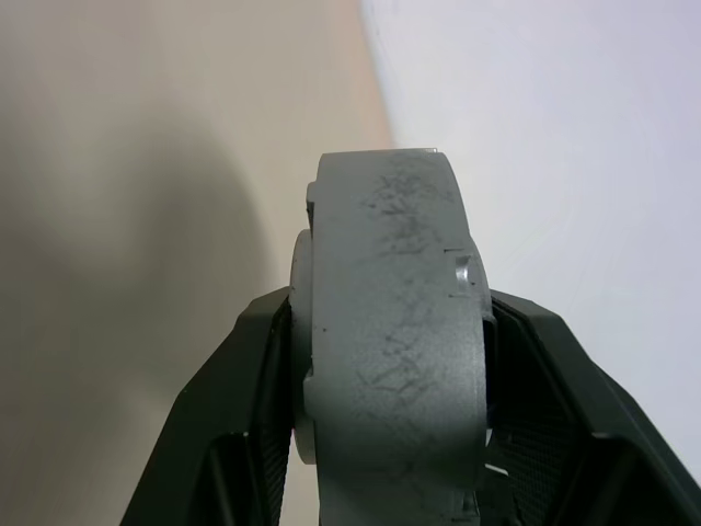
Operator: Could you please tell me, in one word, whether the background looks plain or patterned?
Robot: Plain
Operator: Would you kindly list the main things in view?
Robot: A scuffed grey rounded part, black gripper-like parts, and a plain beige and white background
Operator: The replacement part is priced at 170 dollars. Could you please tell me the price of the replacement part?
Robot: The replacement part is priced at 170 dollars.
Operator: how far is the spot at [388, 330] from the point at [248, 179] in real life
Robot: About 5.0 in, straight-line.
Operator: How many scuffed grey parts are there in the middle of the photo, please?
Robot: Just one
